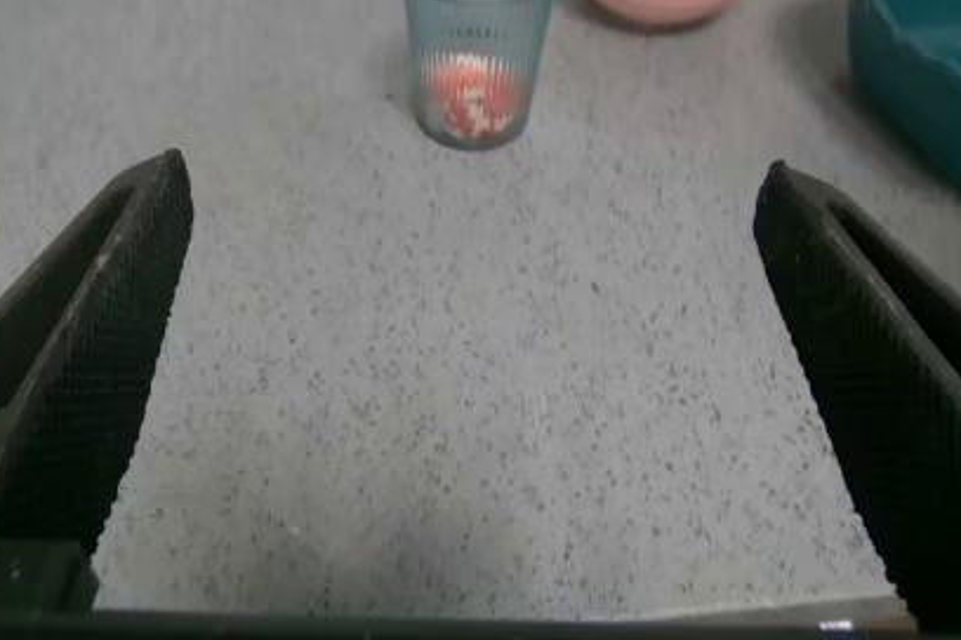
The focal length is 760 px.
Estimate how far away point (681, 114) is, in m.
0.482
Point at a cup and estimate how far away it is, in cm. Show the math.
Position in the image: (476, 34)
Opposite edges: (408, 36), (545, 36)
Apparent size = 545 - 408 = 137 px
True size ~ 7.5 cm
Distance = focal length * true size / apparent size = 760 * 7.5 / 137 = 41.6 cm
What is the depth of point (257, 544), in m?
0.312
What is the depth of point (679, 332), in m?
0.374
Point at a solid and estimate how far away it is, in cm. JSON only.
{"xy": [467, 92], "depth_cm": 43.3}
